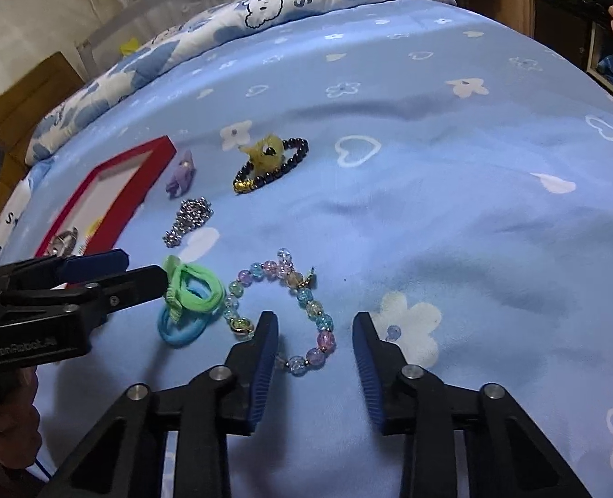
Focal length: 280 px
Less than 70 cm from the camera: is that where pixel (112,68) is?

nope

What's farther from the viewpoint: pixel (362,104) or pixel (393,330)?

pixel (362,104)

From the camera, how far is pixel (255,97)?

35.5 cm

